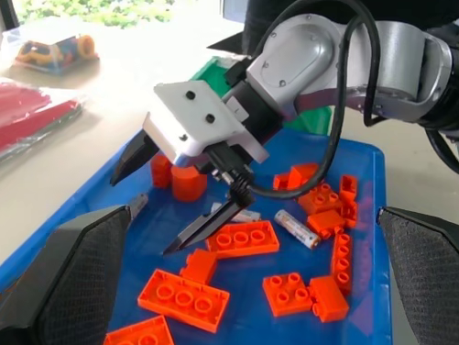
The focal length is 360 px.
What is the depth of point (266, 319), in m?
0.260
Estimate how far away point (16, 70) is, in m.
0.607
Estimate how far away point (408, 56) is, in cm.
23.5
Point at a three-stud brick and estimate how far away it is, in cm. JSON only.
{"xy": [242, 239], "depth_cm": 30.5}
